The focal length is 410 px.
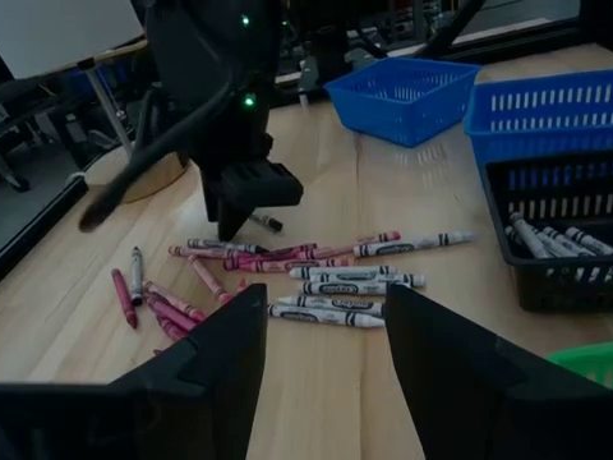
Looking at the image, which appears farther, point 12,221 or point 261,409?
point 12,221

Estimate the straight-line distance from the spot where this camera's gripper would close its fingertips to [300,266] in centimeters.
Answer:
22.1

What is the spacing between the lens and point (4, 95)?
2.86m

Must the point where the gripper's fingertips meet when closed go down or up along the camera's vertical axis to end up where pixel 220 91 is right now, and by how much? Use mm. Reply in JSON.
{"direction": "up", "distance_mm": 104}

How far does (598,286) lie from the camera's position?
22.3 cm

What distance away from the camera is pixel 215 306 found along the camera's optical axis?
324 millimetres

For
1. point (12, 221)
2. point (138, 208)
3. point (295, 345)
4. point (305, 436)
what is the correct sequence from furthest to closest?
point (12, 221) > point (138, 208) > point (295, 345) > point (305, 436)

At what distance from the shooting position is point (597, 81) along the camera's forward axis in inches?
14.60

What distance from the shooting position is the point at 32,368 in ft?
1.02

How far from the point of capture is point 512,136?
1.054ft

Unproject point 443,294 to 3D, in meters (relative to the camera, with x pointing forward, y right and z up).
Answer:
(0.281, 0.092, -0.043)

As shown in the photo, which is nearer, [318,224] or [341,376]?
[341,376]

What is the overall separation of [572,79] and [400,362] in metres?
0.39

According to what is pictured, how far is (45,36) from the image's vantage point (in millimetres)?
420

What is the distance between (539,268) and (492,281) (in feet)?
0.20

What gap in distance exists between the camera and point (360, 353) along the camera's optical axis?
0.847 feet

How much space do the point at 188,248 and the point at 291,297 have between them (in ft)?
0.44

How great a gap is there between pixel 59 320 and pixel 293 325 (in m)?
0.22

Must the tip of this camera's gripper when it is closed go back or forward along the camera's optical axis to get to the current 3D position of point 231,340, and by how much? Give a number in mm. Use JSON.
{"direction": "back", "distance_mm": 37}

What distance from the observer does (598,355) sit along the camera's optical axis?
165 millimetres

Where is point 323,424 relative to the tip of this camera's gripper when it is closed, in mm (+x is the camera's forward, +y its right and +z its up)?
(115, 3, -87)

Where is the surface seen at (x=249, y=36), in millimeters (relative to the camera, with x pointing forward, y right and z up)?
(242, -34, 114)

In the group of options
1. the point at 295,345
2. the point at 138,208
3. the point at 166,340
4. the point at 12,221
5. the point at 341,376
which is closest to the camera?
the point at 341,376

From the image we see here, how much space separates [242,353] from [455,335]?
3.9 cm

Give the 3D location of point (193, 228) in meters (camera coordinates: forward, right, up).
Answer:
(0.429, -0.118, 0.002)

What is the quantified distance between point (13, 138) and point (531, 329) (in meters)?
4.11
